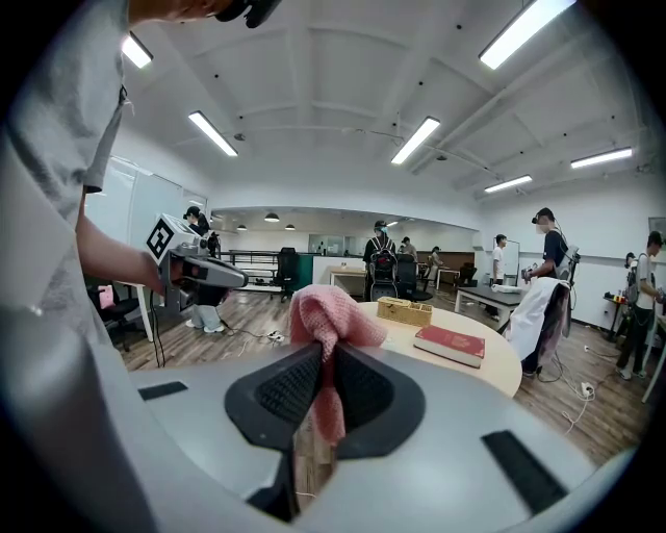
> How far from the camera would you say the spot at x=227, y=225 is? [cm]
roughly 478.1 cm
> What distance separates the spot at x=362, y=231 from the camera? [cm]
roughly 522.2 cm
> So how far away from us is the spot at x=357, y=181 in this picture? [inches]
roughly 142.0 in
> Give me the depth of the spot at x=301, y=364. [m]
roughly 0.077 m
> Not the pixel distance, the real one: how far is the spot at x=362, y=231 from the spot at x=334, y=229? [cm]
roughly 96.3 cm
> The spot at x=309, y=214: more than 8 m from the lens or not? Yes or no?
no
